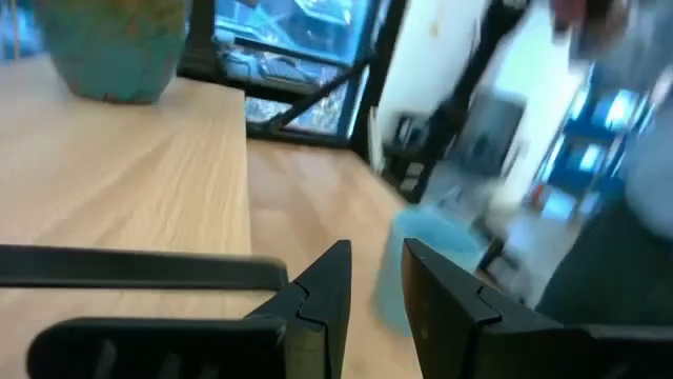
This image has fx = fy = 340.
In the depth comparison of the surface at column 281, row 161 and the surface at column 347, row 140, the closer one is the surface at column 281, row 161.
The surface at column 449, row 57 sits 2.89 m from the camera.
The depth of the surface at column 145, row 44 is 0.25 m.
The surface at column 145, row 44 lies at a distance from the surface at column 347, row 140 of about 0.60 m.
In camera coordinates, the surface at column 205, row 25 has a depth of 0.60 m.
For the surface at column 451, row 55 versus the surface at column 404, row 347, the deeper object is the surface at column 451, row 55.
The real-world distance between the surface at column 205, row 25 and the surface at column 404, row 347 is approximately 0.61 m.
